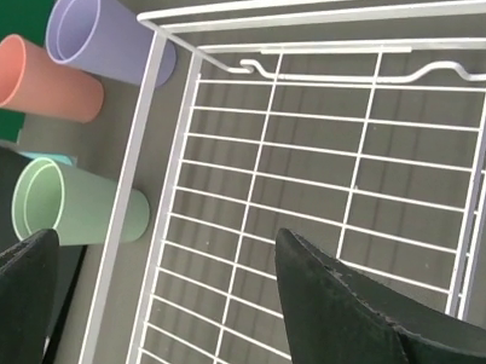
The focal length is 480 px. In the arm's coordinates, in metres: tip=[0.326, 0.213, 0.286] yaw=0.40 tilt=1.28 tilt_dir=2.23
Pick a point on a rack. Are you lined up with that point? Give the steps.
Rack: pixel (352, 137)
Spot straight below the gripper: (409, 288)
Gap right in the image ≈ -0.027 m
Gap up in the image ≈ 0.124 m
Image right, in the arm's axes = (cos(yaw), sin(yaw)) = (cos(0.40), sin(0.40)) = (0.921, 0.389)
Image up, in the arm's axes = (-sin(yaw), cos(yaw)) = (-0.389, 0.921)
Move = gap right * image right + gap up * image up = -0.027 * (0.921, 0.389) + 0.124 * (-0.389, 0.921) = (-0.073, 0.104) m
Goal = tip + move = (0.326, 0.213) + (-0.073, 0.104) = (0.253, 0.317) m
Distance to move = sqrt((-0.073)^2 + 0.104^2) = 0.127 m
Lined up (within 0.02 m)? 0.127 >= 0.02, so no
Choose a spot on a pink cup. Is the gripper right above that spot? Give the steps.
Pink cup: pixel (27, 82)
Spot straight below the gripper: (409, 288)
Gap right in the image ≈ -0.335 m
Gap up in the image ≈ 0.233 m
Image right, in the arm's axes = (cos(yaw), sin(yaw)) = (cos(0.40), sin(0.40)) = (0.921, 0.389)
Image up, in the arm's axes = (-sin(yaw), cos(yaw)) = (-0.389, 0.921)
Move = gap right * image right + gap up * image up = -0.335 * (0.921, 0.389) + 0.233 * (-0.389, 0.921) = (-0.399, 0.084) m
Goal = tip + move = (0.326, 0.213) + (-0.399, 0.084) = (-0.073, 0.297) m
Distance to move = sqrt((-0.399)^2 + 0.084^2) = 0.408 m
Lined up (within 0.02 m)? 0.408 >= 0.02, so no
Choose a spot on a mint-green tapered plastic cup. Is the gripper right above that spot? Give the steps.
Mint-green tapered plastic cup: pixel (67, 200)
Spot straight below the gripper: (409, 288)
Gap right in the image ≈ -0.250 m
Gap up in the image ≈ 0.084 m
Image right, in the arm's axes = (cos(yaw), sin(yaw)) = (cos(0.40), sin(0.40)) = (0.921, 0.389)
Image up, in the arm's axes = (-sin(yaw), cos(yaw)) = (-0.389, 0.921)
Move = gap right * image right + gap up * image up = -0.250 * (0.921, 0.389) + 0.084 * (-0.389, 0.921) = (-0.263, -0.020) m
Goal = tip + move = (0.326, 0.213) + (-0.263, -0.020) = (0.063, 0.193) m
Distance to move = sqrt((-0.263)^2 + (-0.020)^2) = 0.264 m
Lined up (within 0.02 m)? 0.264 >= 0.02, so no
